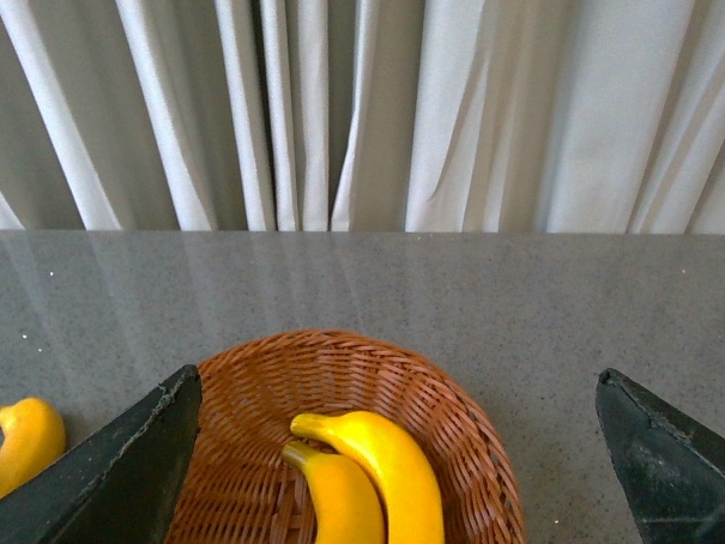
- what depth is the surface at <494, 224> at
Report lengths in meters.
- 0.629 m.
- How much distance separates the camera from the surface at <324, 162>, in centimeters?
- 58.7 cm.
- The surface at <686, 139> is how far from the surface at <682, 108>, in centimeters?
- 3.6 cm.
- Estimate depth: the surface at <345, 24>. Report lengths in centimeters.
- 50.6 cm.
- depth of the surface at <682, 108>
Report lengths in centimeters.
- 51.8 cm.
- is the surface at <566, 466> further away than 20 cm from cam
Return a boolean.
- True
